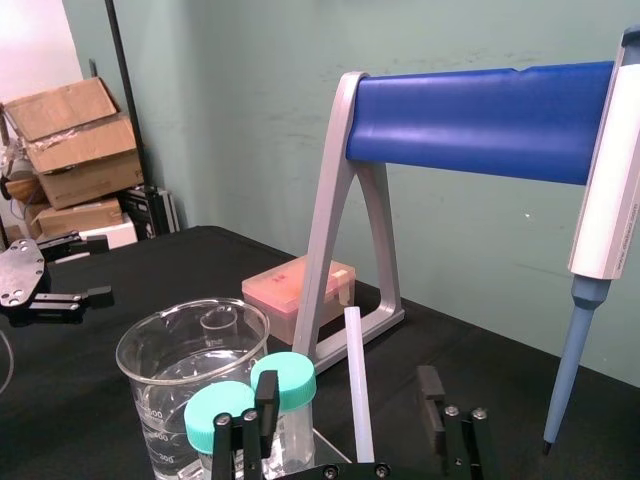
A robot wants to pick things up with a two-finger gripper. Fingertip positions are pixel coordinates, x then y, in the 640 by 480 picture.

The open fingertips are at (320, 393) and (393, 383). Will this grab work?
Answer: Yes

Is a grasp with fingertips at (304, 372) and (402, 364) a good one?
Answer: Yes

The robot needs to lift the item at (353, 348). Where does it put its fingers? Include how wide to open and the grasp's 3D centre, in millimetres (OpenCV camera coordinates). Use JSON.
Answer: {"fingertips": [[323, 398], [392, 394]], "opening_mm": 29, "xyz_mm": [14, 62, 162]}

